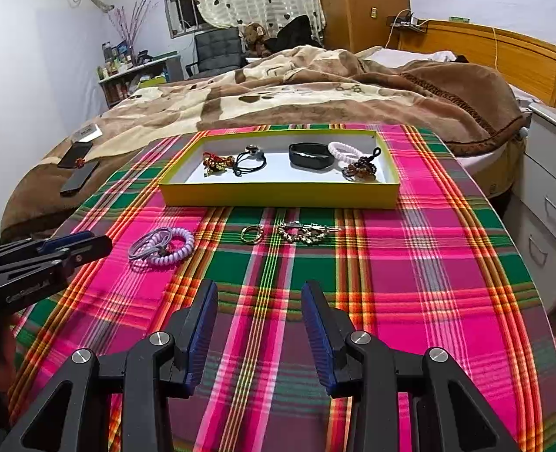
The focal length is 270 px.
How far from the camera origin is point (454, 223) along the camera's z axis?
0.244 m

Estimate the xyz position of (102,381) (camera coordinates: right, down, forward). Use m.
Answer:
(-0.052, 0.048, 0.058)

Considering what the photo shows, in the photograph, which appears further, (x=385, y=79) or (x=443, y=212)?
(x=385, y=79)

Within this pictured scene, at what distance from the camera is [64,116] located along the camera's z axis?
1.444 m

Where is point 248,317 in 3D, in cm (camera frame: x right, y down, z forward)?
(-2.2, 6.9, 19.5)

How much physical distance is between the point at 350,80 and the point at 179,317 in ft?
3.963

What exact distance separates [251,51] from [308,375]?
8.792 feet

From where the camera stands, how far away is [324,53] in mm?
1223

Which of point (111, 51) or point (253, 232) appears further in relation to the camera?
point (111, 51)

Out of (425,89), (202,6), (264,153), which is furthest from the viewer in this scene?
(202,6)

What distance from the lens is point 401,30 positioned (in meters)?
1.484

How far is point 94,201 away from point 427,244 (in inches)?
18.05

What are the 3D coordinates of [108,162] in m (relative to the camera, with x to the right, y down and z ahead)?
(-0.481, -0.181, 0.640)

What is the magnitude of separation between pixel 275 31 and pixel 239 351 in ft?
9.238

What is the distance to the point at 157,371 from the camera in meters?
0.063

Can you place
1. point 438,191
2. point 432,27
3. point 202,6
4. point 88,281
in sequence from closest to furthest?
point 88,281
point 438,191
point 432,27
point 202,6

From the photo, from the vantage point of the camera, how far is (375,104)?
2.406 ft

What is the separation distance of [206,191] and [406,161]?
28.2cm

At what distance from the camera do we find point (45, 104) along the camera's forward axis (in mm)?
1227

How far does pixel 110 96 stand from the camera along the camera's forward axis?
2005 mm

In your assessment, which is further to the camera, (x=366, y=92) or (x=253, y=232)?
(x=366, y=92)

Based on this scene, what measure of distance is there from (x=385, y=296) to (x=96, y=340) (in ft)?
0.800

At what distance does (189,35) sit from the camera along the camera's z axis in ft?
6.840
